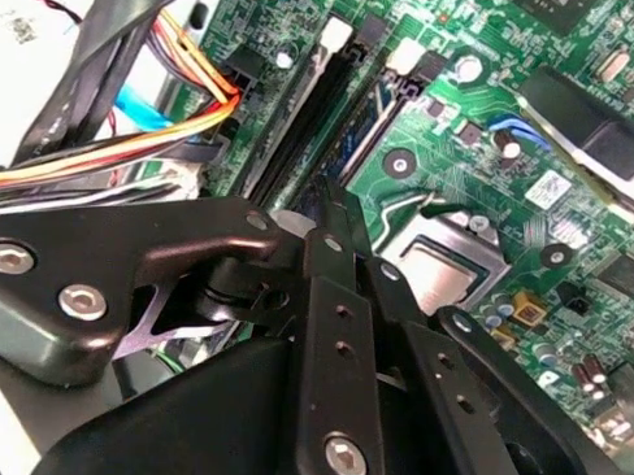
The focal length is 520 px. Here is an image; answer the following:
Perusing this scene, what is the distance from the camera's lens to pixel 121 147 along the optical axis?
13.6 cm

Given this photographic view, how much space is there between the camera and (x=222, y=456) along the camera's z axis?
65 mm

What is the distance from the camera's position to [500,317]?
21.8 centimetres

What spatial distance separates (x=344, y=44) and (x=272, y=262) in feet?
0.23

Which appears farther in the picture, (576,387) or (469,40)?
(576,387)

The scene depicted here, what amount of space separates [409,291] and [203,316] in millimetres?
51

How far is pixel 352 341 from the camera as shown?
0.293 feet

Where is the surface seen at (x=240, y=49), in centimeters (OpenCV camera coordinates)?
(-2.4, -5.9, 16.0)

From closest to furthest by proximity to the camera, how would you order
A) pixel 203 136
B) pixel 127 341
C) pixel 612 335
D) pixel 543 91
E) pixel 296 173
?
pixel 127 341, pixel 543 91, pixel 203 136, pixel 296 173, pixel 612 335

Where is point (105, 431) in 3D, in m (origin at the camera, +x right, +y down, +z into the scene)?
(-0.026, 0.023, 0.060)

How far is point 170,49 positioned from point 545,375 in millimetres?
214

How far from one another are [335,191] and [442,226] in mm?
52

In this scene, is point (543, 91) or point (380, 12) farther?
point (380, 12)

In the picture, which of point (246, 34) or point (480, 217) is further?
point (480, 217)

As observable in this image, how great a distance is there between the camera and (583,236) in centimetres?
20.1

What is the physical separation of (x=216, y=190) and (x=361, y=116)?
6.2 cm

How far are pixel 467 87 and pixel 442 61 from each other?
0.084 feet

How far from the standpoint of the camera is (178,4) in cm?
16.0

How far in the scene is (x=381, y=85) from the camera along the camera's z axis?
159 mm

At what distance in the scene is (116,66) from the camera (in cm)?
12.5

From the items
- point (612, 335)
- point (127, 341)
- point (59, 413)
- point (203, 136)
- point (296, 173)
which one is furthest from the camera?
point (612, 335)

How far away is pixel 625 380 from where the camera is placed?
23.3 centimetres

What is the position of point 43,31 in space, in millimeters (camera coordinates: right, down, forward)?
(-68, -52, 125)
